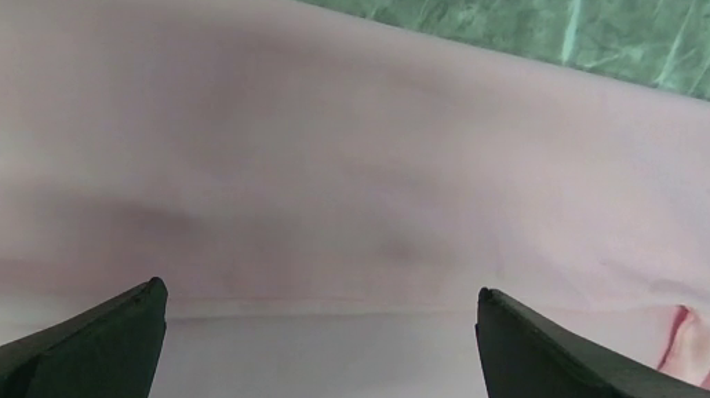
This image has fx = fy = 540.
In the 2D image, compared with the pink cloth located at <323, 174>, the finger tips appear lower.
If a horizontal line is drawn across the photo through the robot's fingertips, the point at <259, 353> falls below it.
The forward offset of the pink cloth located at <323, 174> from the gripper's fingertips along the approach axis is 58 mm.
